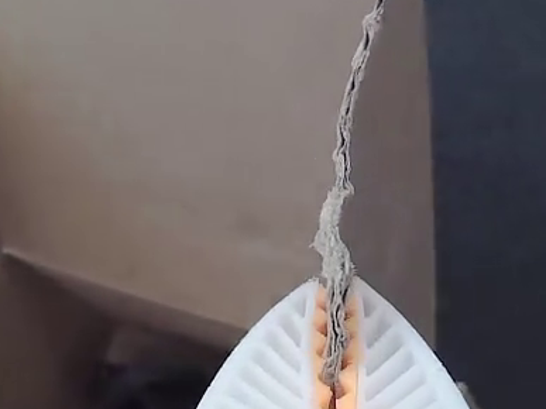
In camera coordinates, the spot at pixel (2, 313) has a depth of 10.8 in.
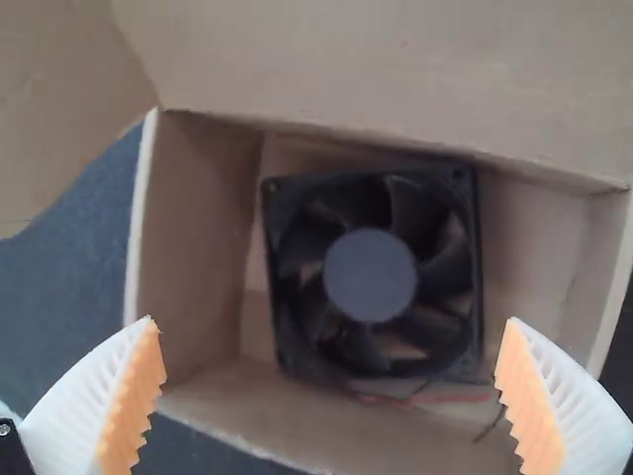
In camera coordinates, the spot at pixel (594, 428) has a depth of 3.5 in.
